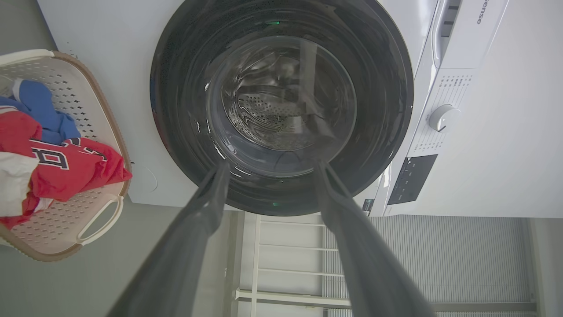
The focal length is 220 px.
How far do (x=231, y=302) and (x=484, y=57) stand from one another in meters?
2.198

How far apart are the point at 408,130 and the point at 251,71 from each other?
357 mm

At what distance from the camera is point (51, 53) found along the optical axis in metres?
0.295

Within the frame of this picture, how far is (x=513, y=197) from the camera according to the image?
615 millimetres

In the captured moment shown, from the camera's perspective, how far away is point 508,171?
1.830ft

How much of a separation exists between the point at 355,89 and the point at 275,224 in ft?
6.103

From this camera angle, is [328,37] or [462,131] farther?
[462,131]

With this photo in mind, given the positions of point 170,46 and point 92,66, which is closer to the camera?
point 170,46

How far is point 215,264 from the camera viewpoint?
4.973 ft

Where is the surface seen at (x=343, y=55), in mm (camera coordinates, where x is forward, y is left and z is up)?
(375, -113, 170)

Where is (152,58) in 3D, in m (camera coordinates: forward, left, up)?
(0.409, 0.242, 0.180)

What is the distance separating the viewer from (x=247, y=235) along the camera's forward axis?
2.102 meters

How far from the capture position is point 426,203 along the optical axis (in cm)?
62.7

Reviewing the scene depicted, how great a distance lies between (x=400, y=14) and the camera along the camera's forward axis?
1.139 ft

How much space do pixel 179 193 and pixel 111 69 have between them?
13.38 inches

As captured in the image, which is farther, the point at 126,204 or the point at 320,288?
the point at 320,288

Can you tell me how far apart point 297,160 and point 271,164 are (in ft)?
0.216

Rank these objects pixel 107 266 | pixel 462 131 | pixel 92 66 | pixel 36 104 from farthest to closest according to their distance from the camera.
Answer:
1. pixel 107 266
2. pixel 462 131
3. pixel 92 66
4. pixel 36 104

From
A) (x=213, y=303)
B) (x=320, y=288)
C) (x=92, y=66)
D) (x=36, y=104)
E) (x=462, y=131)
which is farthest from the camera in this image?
(x=320, y=288)

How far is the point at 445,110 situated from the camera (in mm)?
429

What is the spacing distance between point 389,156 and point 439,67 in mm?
188

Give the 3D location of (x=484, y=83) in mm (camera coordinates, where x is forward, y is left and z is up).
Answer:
(425, -424, 141)

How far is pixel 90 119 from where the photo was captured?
0.415m
